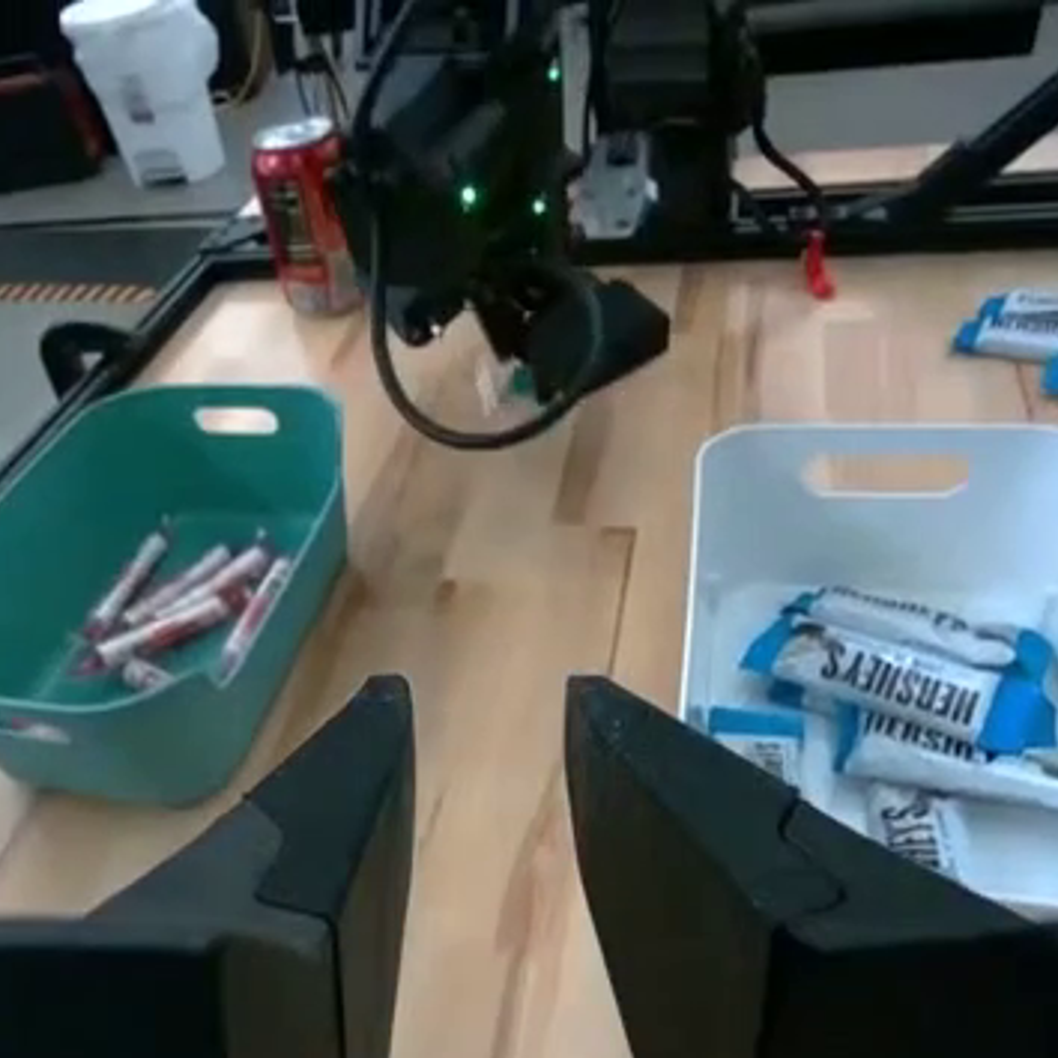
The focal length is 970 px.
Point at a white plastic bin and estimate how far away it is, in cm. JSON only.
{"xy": [150, 124], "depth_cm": 360.8}
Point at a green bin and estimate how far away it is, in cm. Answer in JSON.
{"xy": [210, 458], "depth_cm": 50.7}
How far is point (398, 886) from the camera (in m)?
0.09
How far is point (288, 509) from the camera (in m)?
0.51
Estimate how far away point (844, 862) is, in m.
0.06
